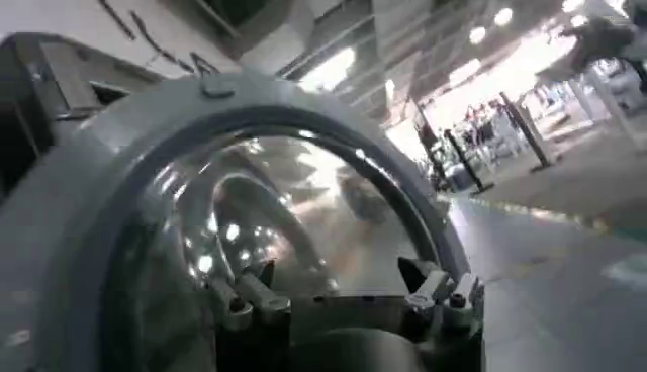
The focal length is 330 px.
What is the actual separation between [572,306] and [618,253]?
377mm

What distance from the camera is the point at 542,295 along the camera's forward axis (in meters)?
1.252

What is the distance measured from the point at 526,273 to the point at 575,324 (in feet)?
1.813

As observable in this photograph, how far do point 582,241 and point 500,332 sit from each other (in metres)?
0.689

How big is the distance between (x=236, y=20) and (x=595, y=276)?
540.2 cm

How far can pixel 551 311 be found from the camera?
3.676ft

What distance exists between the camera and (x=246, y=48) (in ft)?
16.751

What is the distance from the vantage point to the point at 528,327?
1.112 metres

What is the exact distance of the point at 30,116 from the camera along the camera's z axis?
1.404 ft

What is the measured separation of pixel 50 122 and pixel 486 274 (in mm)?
1880

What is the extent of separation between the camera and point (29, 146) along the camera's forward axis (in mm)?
414

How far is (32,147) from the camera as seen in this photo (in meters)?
0.415

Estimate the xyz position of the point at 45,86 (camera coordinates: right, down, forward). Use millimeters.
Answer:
(-377, -140, 448)

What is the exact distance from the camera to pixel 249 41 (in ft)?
16.675

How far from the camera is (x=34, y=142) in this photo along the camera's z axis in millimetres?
417

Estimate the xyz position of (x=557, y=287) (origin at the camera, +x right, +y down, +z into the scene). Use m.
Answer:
(0.876, 0.365, 1.243)

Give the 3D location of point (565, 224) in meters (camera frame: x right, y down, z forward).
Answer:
(1.320, 0.189, 1.812)

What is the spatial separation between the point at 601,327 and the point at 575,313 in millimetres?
116
